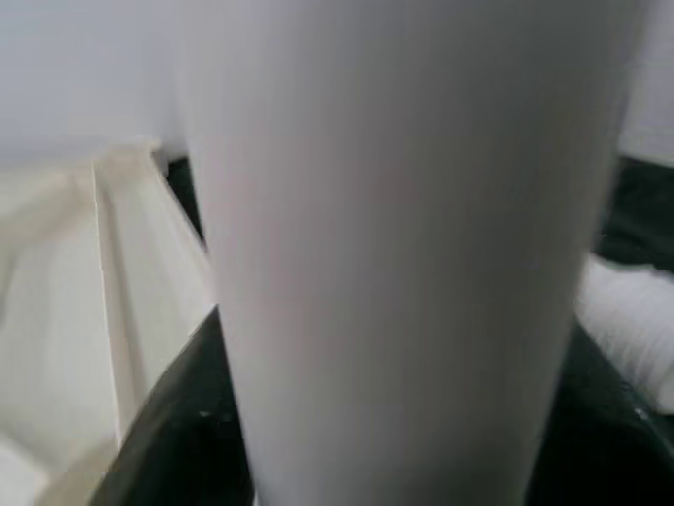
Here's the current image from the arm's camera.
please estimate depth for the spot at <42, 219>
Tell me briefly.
Estimated at 307 mm.

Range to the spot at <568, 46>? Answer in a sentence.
That's 44 mm.

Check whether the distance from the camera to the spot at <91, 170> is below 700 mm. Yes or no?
Yes

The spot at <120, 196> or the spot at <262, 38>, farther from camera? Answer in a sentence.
My answer is the spot at <120, 196>.

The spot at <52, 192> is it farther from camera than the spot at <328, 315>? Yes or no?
Yes

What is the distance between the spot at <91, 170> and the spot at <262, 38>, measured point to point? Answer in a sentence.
It's about 389 mm.

